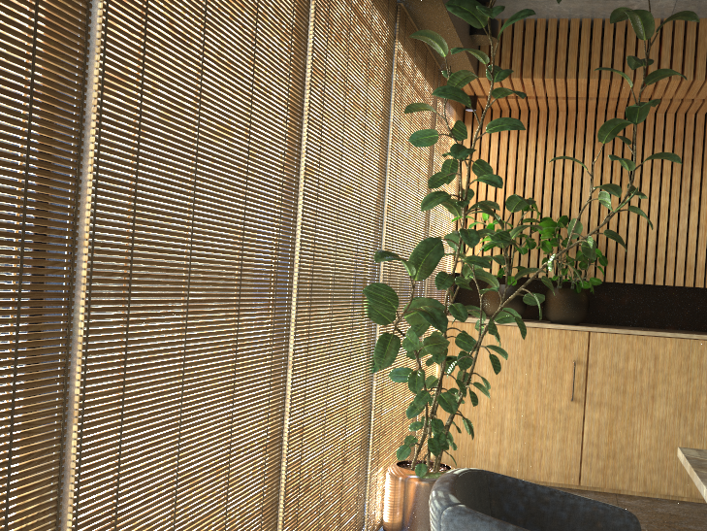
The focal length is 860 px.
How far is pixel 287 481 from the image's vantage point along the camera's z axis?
133 inches

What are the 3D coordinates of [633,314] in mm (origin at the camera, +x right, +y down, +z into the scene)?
(2405, 415, 7278)

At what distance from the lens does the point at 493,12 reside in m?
3.91

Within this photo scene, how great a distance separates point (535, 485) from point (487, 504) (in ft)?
0.56

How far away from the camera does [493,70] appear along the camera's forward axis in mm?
4252

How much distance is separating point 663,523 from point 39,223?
5146 millimetres

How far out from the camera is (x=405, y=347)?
178 inches

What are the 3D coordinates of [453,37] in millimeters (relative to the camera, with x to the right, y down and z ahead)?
(626, -1422, 5398)

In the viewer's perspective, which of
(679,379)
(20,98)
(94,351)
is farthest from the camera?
(679,379)

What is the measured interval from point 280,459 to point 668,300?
495 centimetres

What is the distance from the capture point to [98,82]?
1942 millimetres

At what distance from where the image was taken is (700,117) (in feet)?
23.0

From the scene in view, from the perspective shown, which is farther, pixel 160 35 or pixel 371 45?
pixel 371 45

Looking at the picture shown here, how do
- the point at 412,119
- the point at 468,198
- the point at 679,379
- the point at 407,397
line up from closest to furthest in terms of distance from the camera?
the point at 468,198 → the point at 412,119 → the point at 407,397 → the point at 679,379

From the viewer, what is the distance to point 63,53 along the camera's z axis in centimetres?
181

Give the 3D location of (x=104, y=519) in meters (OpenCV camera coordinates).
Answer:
(-0.59, 0.61, 2.06)

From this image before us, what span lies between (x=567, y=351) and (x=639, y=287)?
112 centimetres

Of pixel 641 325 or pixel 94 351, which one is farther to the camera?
pixel 641 325

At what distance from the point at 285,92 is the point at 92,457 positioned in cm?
158

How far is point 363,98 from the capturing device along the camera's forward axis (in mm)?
4165

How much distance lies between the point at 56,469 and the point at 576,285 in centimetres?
613

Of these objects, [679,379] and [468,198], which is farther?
[679,379]

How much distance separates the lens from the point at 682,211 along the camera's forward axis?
23.0ft
